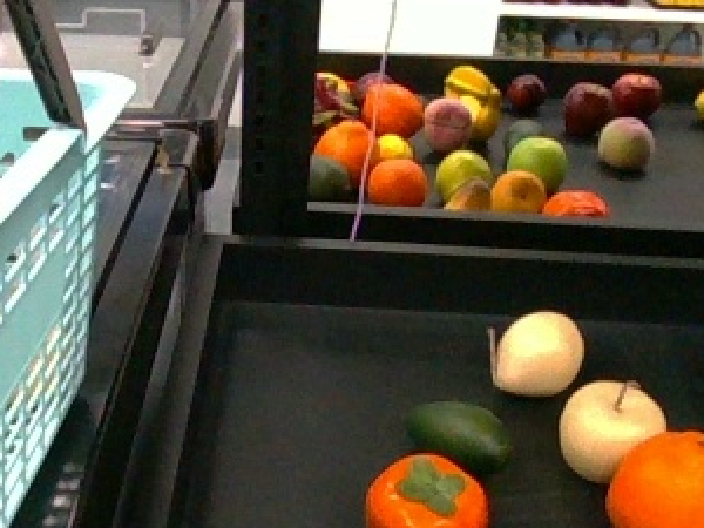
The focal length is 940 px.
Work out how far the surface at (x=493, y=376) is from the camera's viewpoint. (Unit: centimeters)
88.8
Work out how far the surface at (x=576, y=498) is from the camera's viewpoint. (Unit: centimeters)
76.2
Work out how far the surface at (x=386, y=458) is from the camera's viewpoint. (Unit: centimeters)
78.7
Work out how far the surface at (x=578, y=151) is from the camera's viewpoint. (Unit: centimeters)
157.2
